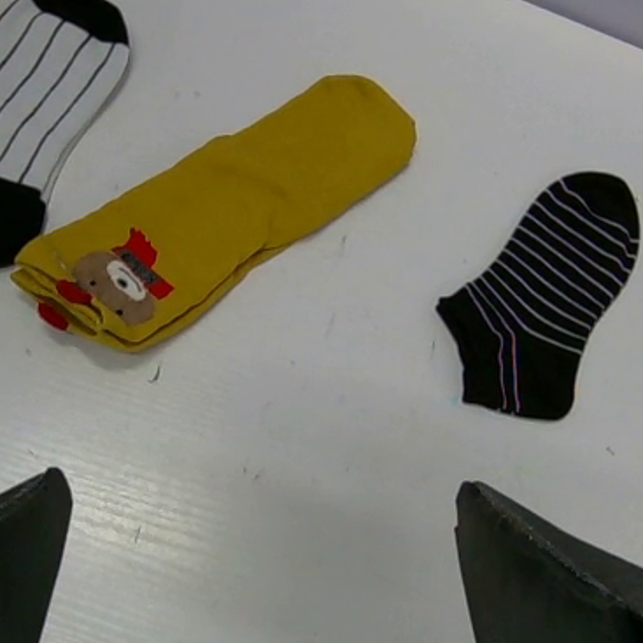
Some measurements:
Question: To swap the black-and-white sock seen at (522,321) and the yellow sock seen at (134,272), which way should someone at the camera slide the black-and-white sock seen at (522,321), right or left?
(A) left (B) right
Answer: A

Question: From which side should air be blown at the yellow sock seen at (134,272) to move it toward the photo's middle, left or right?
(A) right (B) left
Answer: B

